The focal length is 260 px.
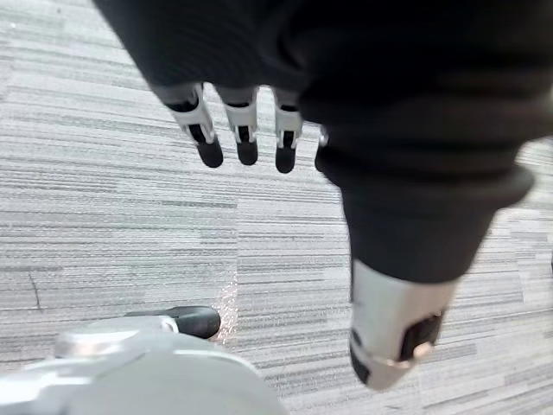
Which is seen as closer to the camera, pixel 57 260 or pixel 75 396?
pixel 75 396

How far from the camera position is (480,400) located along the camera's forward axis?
2.413 ft

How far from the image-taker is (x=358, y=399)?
640mm

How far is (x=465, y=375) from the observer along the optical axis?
2.418 feet

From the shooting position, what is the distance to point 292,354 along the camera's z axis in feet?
2.02

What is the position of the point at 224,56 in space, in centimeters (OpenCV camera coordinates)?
(-1.4, -3.6, 6.0)

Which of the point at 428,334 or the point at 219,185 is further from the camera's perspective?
the point at 219,185

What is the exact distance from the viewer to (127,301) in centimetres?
54.1

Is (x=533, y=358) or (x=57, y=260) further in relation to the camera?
(x=533, y=358)

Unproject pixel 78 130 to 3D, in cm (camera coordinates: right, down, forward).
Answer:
(-44.5, -18.3, 56.7)

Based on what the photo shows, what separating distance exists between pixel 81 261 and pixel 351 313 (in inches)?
24.36

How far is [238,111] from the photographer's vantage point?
0.499 feet

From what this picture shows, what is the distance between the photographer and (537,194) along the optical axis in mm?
946

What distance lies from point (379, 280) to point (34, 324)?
2.217ft

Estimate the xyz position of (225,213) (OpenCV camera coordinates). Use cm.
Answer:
(-14.0, -0.6, 63.1)

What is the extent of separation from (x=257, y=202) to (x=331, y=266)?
0.835 feet

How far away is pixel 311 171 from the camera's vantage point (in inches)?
28.29

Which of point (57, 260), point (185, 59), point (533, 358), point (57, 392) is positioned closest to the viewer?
point (185, 59)

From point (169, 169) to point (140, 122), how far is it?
12.7cm

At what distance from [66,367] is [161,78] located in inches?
10.50

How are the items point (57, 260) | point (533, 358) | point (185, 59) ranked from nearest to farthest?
point (185, 59) < point (57, 260) < point (533, 358)

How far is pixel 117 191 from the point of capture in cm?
57.0

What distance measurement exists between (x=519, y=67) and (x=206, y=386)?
0.29 metres
